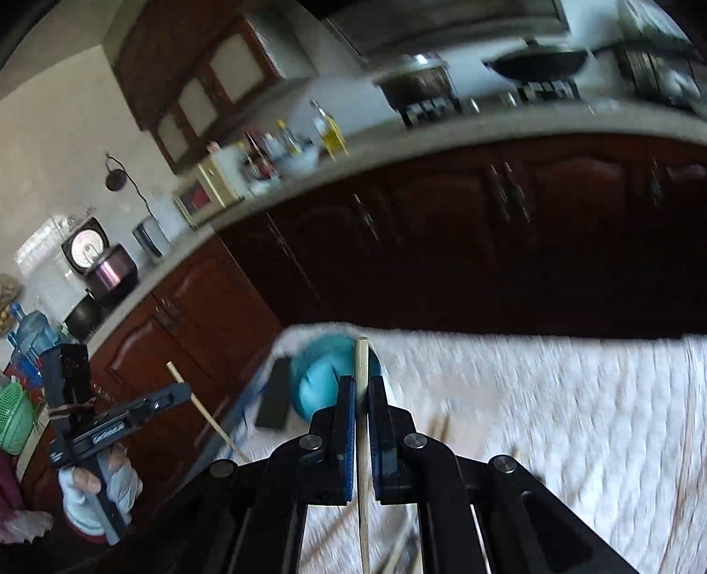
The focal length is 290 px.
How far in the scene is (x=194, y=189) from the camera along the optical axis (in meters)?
1.353

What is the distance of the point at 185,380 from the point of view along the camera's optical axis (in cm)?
106.1

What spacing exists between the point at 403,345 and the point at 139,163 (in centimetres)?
186.8

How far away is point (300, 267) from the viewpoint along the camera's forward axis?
114.5cm

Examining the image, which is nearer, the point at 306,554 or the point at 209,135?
the point at 306,554

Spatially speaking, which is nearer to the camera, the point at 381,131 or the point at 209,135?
the point at 381,131

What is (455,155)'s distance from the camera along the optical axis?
0.620 m

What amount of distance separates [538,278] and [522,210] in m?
0.222

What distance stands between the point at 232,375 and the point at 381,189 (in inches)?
42.86

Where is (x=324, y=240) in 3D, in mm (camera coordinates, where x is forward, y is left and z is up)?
(998, 101, 165)

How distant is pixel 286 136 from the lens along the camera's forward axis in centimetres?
119.3

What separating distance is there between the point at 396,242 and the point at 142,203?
1.527 m

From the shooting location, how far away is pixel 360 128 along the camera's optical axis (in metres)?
1.195

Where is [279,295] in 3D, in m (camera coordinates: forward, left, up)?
(1.342, 0.353, -0.038)

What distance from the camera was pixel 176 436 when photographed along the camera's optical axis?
0.977 m

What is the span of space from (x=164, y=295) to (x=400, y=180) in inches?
39.54

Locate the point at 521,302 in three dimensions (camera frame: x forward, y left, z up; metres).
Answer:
(0.796, -0.530, -0.038)

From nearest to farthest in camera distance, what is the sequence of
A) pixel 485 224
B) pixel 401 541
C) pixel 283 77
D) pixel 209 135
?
pixel 401 541
pixel 485 224
pixel 283 77
pixel 209 135

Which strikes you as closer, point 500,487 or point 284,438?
point 500,487

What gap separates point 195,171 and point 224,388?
1.120m

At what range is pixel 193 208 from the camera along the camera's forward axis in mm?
1449

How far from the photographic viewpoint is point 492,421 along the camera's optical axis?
0.982 ft

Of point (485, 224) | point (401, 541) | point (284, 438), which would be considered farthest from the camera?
point (485, 224)
